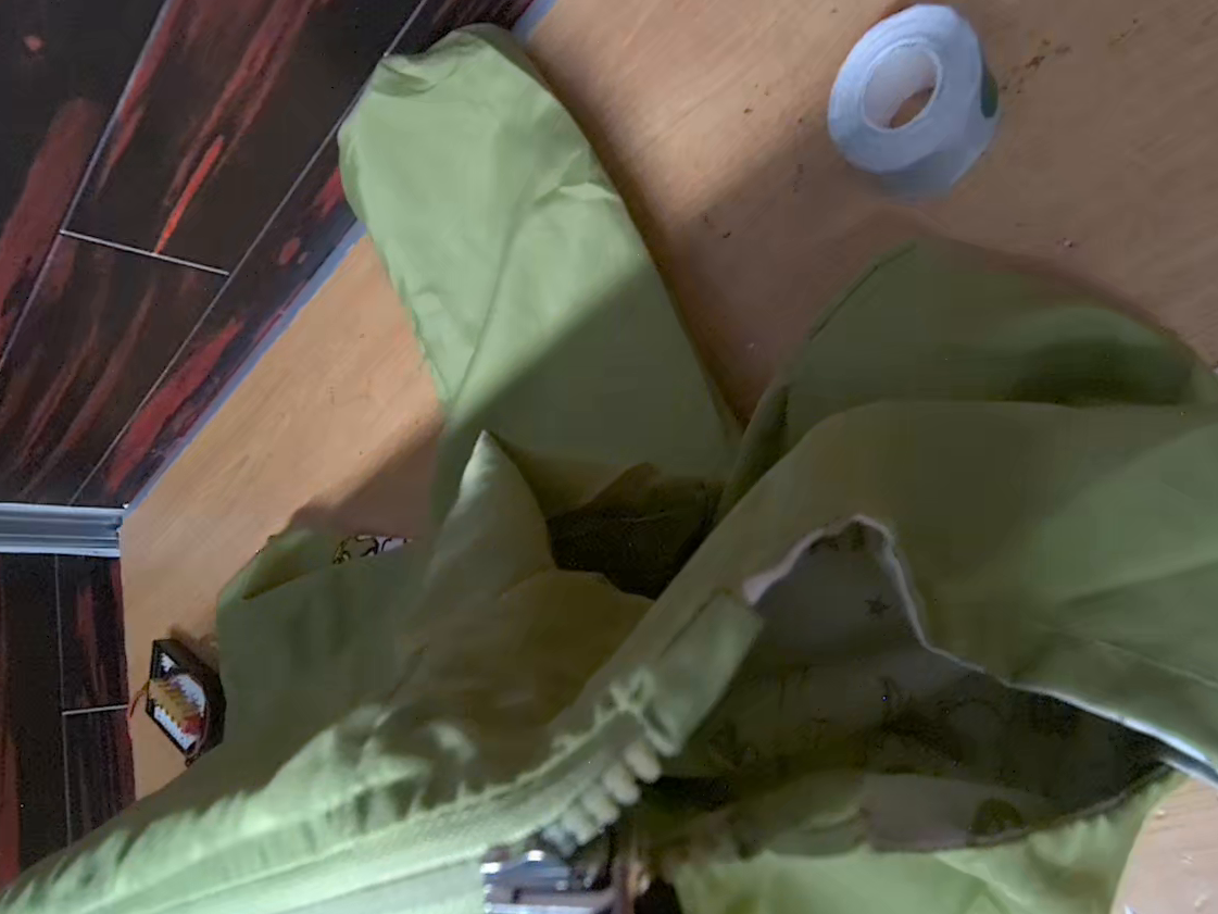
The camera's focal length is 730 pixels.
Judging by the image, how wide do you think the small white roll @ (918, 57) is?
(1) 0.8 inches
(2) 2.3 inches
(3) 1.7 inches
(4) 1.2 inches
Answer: (2) 2.3 inches
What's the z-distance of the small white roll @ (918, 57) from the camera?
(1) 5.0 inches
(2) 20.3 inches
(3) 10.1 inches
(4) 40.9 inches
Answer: (3) 10.1 inches
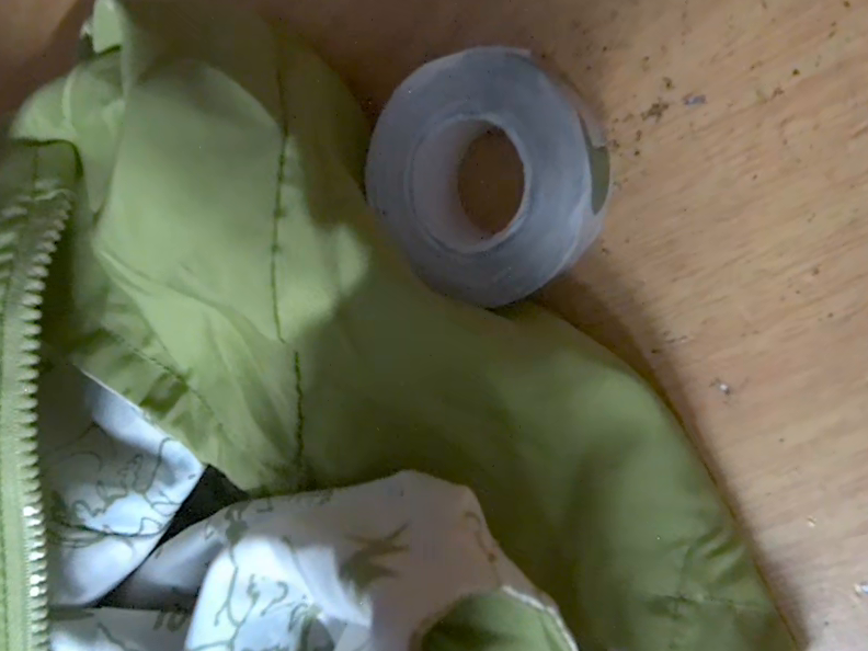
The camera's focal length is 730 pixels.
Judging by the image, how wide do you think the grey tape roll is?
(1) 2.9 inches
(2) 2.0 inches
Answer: (2) 2.0 inches
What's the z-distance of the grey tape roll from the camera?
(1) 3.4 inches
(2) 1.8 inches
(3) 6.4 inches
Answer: (3) 6.4 inches
